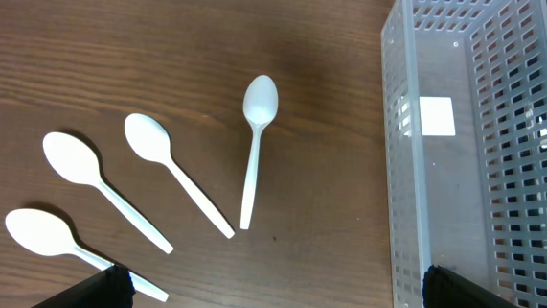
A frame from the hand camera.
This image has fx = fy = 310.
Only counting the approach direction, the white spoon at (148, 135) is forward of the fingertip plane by 237 millimetres.
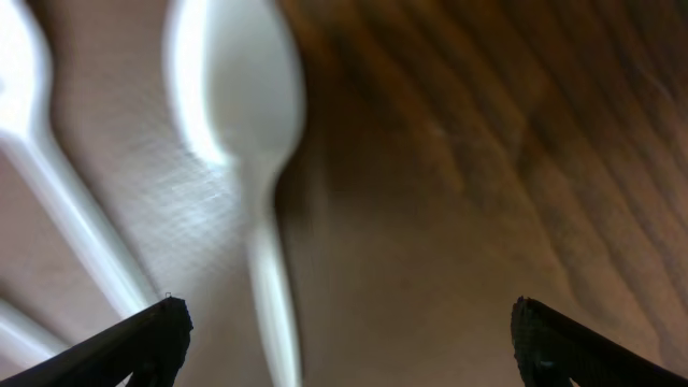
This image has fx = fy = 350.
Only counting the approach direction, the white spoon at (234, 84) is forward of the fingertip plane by 40 millimetres.
